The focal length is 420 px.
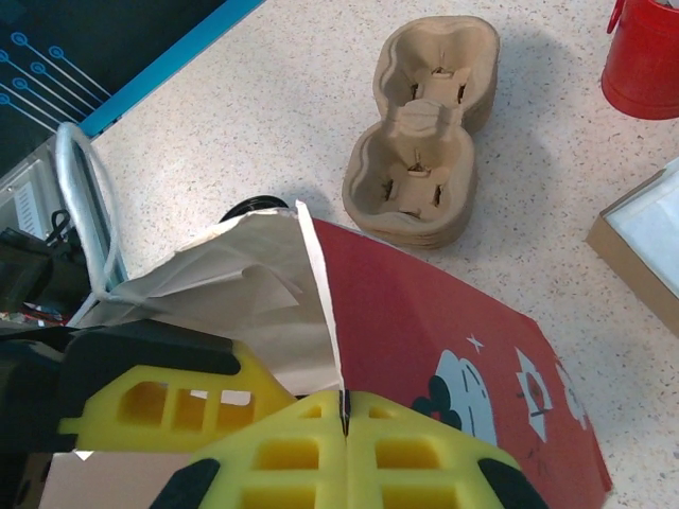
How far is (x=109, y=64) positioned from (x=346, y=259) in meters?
0.730

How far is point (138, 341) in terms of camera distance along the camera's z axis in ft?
0.307

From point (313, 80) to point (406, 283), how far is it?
477 mm

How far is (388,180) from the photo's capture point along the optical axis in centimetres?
38.9

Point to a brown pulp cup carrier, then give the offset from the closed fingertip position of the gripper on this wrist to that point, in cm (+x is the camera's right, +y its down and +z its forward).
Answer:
(423, 159), offset (7.4, -12.5, 28.3)

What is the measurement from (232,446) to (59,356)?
49 mm

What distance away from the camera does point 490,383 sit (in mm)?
128

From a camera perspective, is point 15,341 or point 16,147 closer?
point 15,341

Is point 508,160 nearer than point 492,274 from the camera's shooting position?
No

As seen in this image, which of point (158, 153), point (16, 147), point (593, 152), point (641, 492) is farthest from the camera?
point (16, 147)

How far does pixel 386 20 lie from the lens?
519mm

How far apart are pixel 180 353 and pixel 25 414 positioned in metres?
0.031

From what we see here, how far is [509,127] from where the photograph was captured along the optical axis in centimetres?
41.7

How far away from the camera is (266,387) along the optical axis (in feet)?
0.371

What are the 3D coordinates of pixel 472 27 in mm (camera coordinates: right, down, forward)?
(118, -207, 368)

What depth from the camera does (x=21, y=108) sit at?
63.7 centimetres

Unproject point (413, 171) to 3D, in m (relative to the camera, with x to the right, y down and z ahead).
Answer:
(0.068, -0.082, 0.391)

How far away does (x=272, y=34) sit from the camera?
0.584 metres
